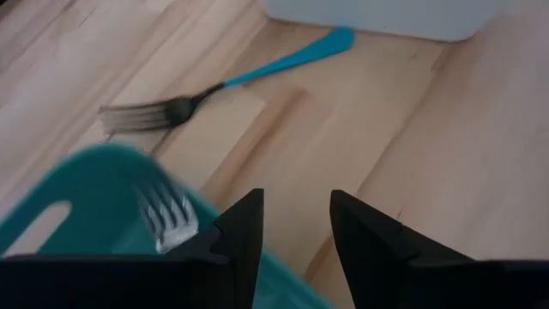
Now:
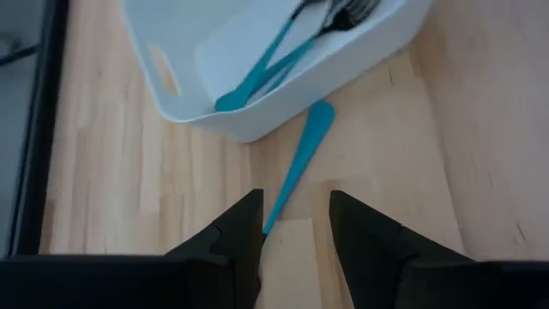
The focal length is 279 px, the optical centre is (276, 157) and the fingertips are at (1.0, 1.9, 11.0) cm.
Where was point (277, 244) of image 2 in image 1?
[226, 101]
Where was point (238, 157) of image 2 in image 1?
[255, 20]
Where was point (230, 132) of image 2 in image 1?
out of view
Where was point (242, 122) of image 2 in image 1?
out of view
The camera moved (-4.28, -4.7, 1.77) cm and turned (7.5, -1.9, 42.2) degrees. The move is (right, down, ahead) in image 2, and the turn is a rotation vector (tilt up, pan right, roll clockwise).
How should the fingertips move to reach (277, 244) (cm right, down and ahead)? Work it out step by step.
Match in image 1: (226, 101)
Lens distortion: small
With the camera's turn undone = (226, 101) rotated by (-7.5, 1.9, -42.2) degrees = (224, 179)
Shift in y = 179 − 244 = -65 px
Pixels from centre = 179 − 157 = 22 px
Depth = (focal length × move down − pixels from centre × move ahead) ÷ shift = (279 × (-4.7) − 22 × 1.77) ÷ (-65) = (-1311.3 − 38.94) ÷ (-65) = -1350.24 ÷ (-65) = 20.8 cm
Right of the camera = (x − centre x) × depth ÷ focal length = (277 − 276) × 20.8 ÷ 279 = 0.1 cm
Down from the camera = (y − centre y) × depth ÷ focal length = (244 − 157) × 20.8 ÷ 279 = 6.5 cm
From the fingertips = (right, down, depth) − fingertips = (0.1, 6.5, 20.8) − (1.0, 1.9, 11.0) = (-0.9, 4.6, 9.8) cm
Would closing now pinch that exact spot? no
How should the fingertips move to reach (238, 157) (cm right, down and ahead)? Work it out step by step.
Match in image 1: (255, 20)
Lens distortion: small
With the camera's turn undone = (255, 20) rotated by (-7.5, 1.9, -42.2) degrees = (195, 104)
Shift in y = 104 − 157 = -53 px
Pixels from centre = 104 − 157 = -53 px
Depth = (focal length × move down − pixels from centre × move ahead) ÷ shift = (279 × (-4.7) − (-53) × 1.77) ÷ (-53) = (-1311.3 − (-93.81)) ÷ (-53) = -1217.49 ÷ (-53) = 23.0 cm
Right of the camera = (x − centre x) × depth ÷ focal length = (238 − 276) × 23.0 ÷ 279 = -3.1 cm
Down from the camera = (y − centre y) × depth ÷ focal length = (157 − 157) × 23.0 ÷ 279 = 0.0 cm
From the fingertips = (right, down, depth) − fingertips = (-3.1, 0.0, 23.0) − (1.0, 1.9, 11.0) = (-4.1, -1.9, 12.0) cm
Would closing now pinch that exact spot? no
